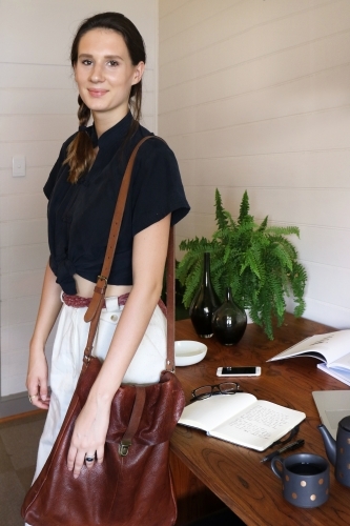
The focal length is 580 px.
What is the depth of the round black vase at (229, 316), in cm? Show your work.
Endpoints: (229, 287), (229, 345)
Real size ~ 19.1 cm
Size in the image = 345 - 287 = 58 px
Depth = focal length * real size / size in the image = 580 * 19.1 / 58 = 191.0 cm
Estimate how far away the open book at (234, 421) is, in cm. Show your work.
Endpoints: (178, 423), (305, 414)
Real size ~ 30.5 cm
Size in the image = sqrt((305 - 178)**2 + (423 - 414)**2) = 127 px
Depth = focal length * real size / size in the image = 580 * 30.5 / 127 = 139.3 cm
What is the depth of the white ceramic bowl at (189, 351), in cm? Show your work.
Endpoints: (174, 352), (207, 352)
Real size ~ 10.4 cm
Size in the image = 207 - 174 = 33 px
Depth = focal length * real size / size in the image = 580 * 10.4 / 33 = 182.8 cm
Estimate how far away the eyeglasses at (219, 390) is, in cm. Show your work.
Endpoints: (191, 395), (240, 386)
Real size ~ 13.4 cm
Size in the image = sqrt((240 - 191)**2 + (395 - 386)**2) = 50 px
Depth = focal length * real size / size in the image = 580 * 13.4 / 50 = 155.4 cm
